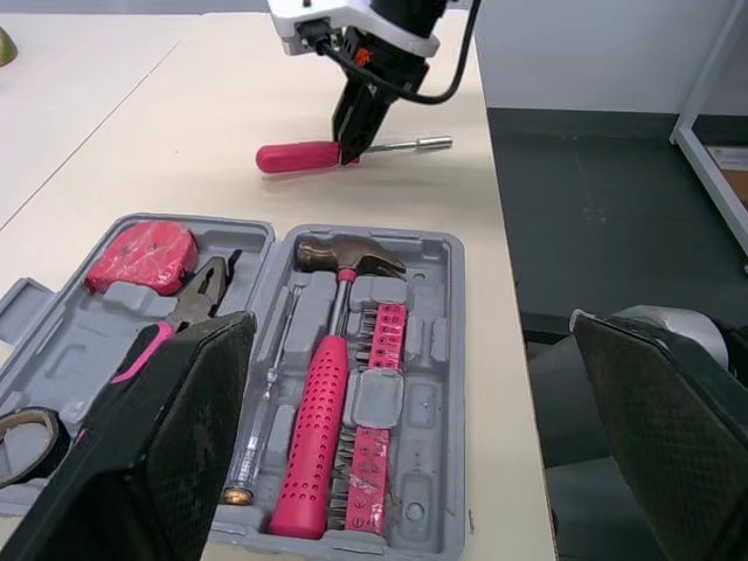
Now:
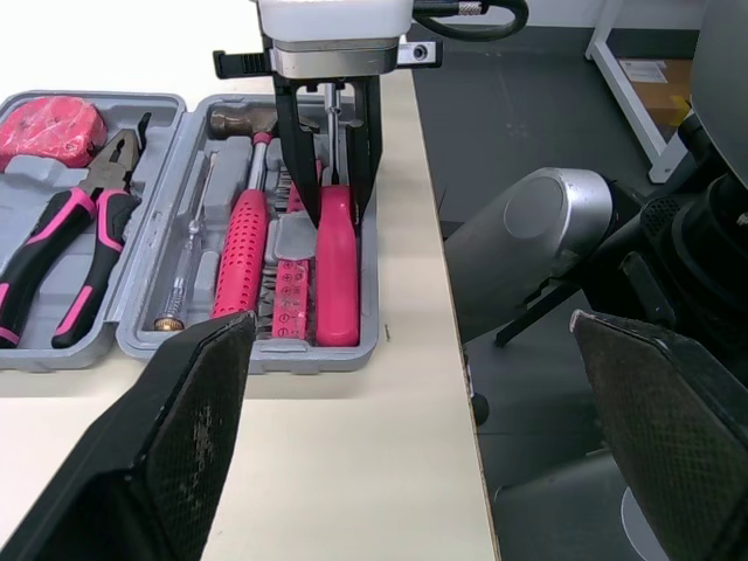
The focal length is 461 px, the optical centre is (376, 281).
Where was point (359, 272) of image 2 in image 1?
[443, 447]
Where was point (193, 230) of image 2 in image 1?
[271, 379]
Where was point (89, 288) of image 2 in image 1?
hidden
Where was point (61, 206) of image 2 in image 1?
[148, 342]
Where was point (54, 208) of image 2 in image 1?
[141, 344]
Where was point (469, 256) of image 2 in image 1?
[553, 389]
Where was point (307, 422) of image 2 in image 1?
out of view
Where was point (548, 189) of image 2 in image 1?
hidden
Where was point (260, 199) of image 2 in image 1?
[341, 348]
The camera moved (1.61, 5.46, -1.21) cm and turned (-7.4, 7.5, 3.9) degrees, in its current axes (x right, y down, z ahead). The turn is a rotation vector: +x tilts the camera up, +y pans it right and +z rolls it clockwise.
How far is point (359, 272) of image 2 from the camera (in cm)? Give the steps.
In image 1: (443, 447)
Lens distortion: small
Without the rotation = (443, 447) rotated by (7.4, -7.5, -3.9) degrees = (389, 378)
Parallax in y = 378 - 272 = 106 px
Pixels from centre = 378 - 281 = 97 px
Depth = (focal length * move down - pixels from centre * move ahead) / parallax = (461 * 5.46 - 97 * (-1.21)) / 106 = (2517.06 - (-117.37)) / 106 = 2634.43 / 106 = 24.9 cm
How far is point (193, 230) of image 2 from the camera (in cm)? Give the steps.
In image 1: (271, 379)
Lens distortion: small
Without the rotation = (271, 379) rotated by (7.4, -7.5, -3.9) degrees = (213, 330)
Parallax in y = 330 - 230 = 100 px
Pixels from centre = 330 - 281 = 49 px
Depth = (focal length * move down - pixels from centre * move ahead) / parallax = (461 * 5.46 - 49 * (-1.21)) / 100 = (2517.06 - (-59.29)) / 100 = 2576.35 / 100 = 25.8 cm
